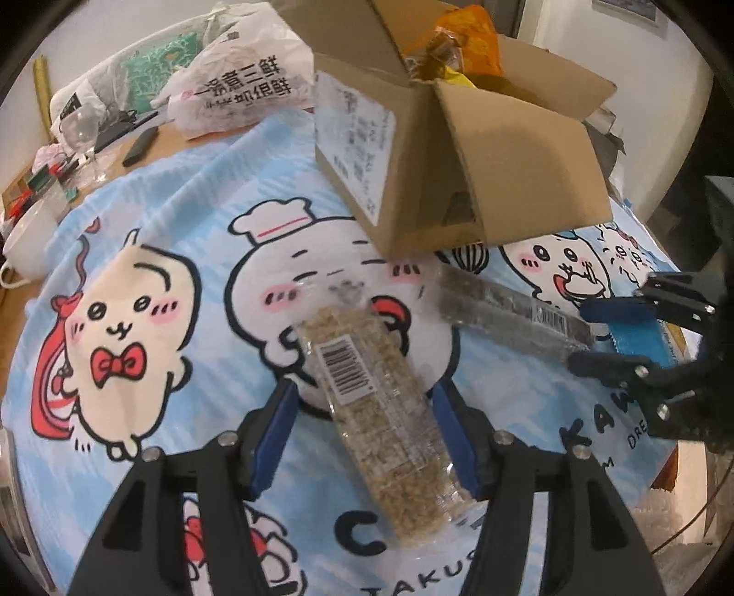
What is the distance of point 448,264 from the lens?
0.18 m

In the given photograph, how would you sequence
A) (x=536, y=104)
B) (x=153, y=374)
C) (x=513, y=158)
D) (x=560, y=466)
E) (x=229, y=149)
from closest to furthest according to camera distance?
1. (x=560, y=466)
2. (x=513, y=158)
3. (x=153, y=374)
4. (x=536, y=104)
5. (x=229, y=149)

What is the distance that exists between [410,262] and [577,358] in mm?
127

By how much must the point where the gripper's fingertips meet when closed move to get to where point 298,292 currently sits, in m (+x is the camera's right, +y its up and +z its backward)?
(-0.039, 0.045, -0.030)

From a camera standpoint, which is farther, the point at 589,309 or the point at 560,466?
the point at 589,309

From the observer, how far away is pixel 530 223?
9.8 cm

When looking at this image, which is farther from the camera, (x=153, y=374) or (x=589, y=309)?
(x=589, y=309)

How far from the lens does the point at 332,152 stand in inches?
7.39

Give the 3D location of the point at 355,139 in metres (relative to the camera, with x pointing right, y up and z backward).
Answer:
(-0.006, 0.101, -0.144)

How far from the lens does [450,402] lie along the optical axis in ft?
0.32

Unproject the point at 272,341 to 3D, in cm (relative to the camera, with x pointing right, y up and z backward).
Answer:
(-5.0, -1.6, -14.2)

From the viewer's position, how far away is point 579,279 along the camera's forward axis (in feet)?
0.64

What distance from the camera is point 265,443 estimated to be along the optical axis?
2.94 inches

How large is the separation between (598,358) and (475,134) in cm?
13.7

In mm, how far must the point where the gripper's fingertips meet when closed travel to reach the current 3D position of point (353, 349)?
18

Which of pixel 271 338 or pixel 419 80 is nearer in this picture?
pixel 419 80

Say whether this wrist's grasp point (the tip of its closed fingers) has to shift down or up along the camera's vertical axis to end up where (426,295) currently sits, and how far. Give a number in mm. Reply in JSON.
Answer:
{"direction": "up", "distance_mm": 44}

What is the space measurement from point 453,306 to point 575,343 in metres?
0.10

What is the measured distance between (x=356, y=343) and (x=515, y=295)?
11.4cm

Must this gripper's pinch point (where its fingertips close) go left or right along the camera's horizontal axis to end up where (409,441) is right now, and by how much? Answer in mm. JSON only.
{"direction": "right", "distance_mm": 20}

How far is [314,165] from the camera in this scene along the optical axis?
0.24m

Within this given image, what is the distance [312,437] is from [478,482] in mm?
79

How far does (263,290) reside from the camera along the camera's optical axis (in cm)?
15.9

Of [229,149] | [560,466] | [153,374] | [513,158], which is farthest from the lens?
[229,149]

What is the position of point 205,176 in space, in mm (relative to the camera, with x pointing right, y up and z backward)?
(-139, 116, -193)

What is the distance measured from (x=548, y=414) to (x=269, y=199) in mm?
251

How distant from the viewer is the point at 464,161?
8.7 centimetres
